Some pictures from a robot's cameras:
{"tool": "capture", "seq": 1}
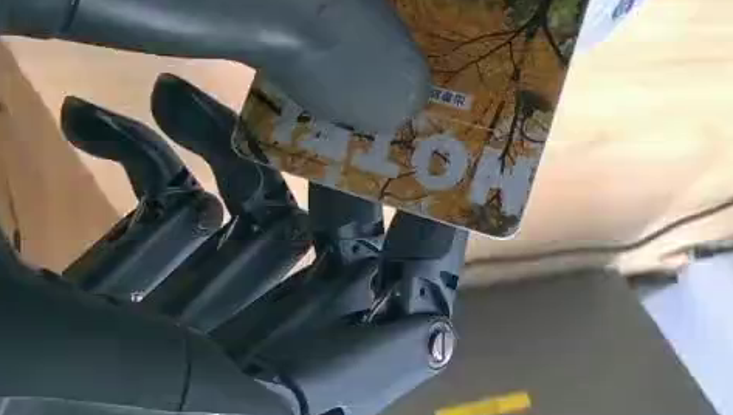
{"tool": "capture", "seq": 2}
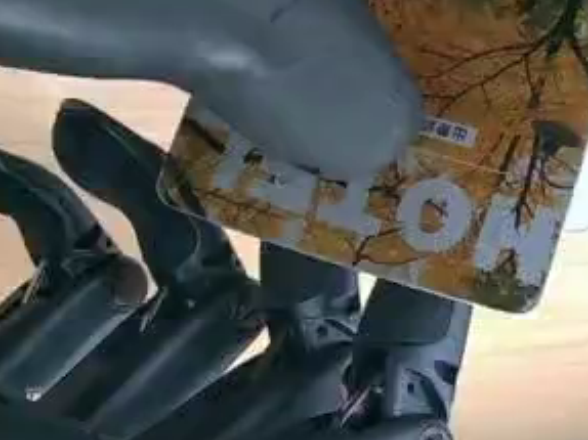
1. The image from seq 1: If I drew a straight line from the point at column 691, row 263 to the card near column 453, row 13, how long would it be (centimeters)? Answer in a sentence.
As the crow flies, the point at column 691, row 263 to the card near column 453, row 13 is 62.2 cm.
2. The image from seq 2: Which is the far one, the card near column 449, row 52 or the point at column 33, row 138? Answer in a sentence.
Between the card near column 449, row 52 and the point at column 33, row 138, the one lying at greater depth is the point at column 33, row 138.
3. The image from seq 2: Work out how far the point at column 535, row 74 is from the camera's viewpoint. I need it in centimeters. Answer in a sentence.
The depth of the point at column 535, row 74 is 12.1 cm.
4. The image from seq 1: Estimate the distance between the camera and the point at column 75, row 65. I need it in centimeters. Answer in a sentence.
The point at column 75, row 65 lies at roughly 23.3 cm from the camera.
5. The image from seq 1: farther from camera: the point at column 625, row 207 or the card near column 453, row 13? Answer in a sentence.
Of the point at column 625, row 207 and the card near column 453, row 13, the one with the larger depth is the point at column 625, row 207.
